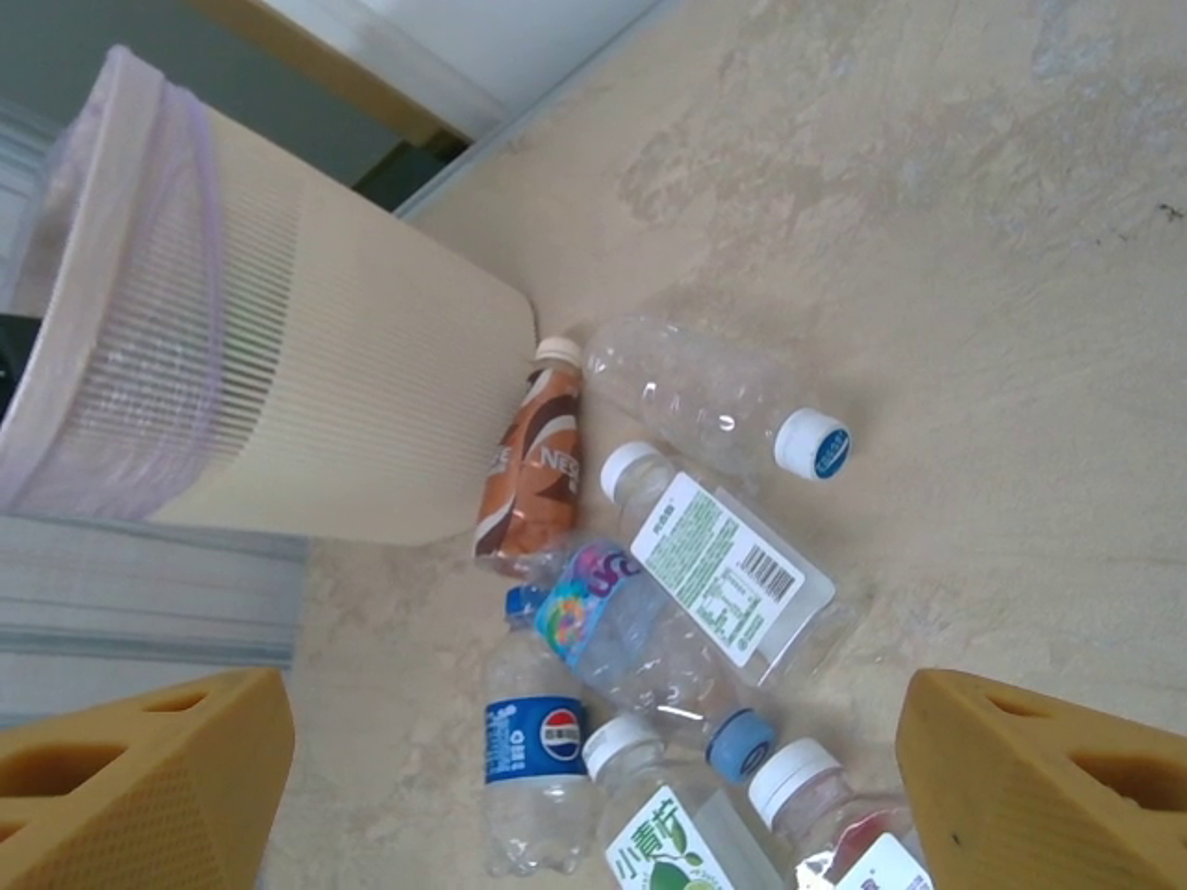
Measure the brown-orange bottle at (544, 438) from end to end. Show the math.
Physical span: about 16.8 cm
Opposite edges: (514, 576), (567, 339)
Span in pixels = sqrt((567 - 514)^2 + (576 - 339)^2) = 243 px
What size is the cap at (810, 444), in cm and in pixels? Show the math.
Physical span: about 3.3 cm
Opposite edges: (779, 432), (845, 458)
Span in pixels = sqrt((845 - 779)^2 + (458 - 432)^2) = 71 px
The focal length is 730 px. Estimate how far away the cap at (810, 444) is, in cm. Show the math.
Depth = focal length * physical span / span in pixels = 730 * 3.3 / 71 = 33.9 cm
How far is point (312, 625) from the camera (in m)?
0.718
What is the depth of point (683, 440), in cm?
38.9
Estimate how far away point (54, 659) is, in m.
0.646
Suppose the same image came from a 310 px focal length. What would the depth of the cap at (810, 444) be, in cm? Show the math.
Depth = focal length * physical span / span in pixels = 310 * 3.3 / 71 = 14.4 cm
